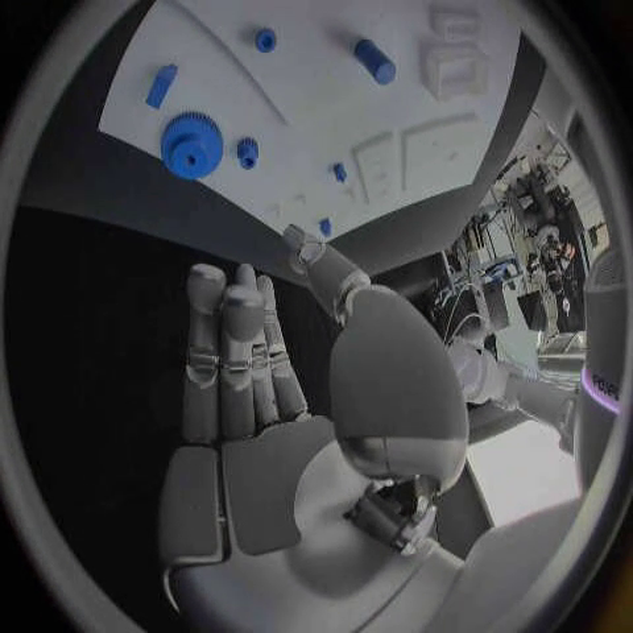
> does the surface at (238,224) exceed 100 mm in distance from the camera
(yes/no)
Yes.
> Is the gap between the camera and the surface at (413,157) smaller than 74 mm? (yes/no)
No.
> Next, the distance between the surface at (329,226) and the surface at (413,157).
163 mm.
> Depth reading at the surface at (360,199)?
265 mm.
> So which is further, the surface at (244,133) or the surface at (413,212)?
The surface at (413,212).
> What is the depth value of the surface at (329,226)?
294 mm.
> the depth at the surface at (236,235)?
286 mm.
